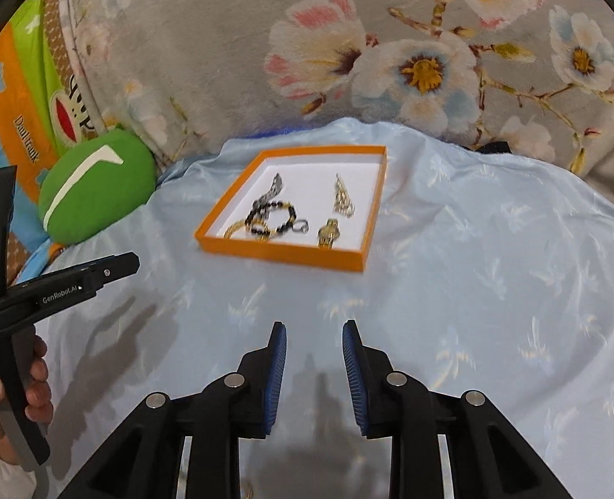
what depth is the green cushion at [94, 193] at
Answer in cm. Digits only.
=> 44.8
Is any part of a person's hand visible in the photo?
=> Yes, some fingers can be seen at the left edge, holding a black device.
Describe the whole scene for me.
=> A shallow orange-edged box holding a few pieces of jewellery sits on a pale blue patterned sheet, with a large floral fabric behind it. A round green object with a white stripe and some brightly coloured fabric are at the left. Two black gripper jaws reach in from the bottom, and a hand holds another black device at the left edge.
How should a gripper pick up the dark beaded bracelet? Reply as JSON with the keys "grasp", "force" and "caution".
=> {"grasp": "pinch one free section of the beaded loop from above", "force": "light", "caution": "lift slowly, as it lies against other jewellery and could snag"}
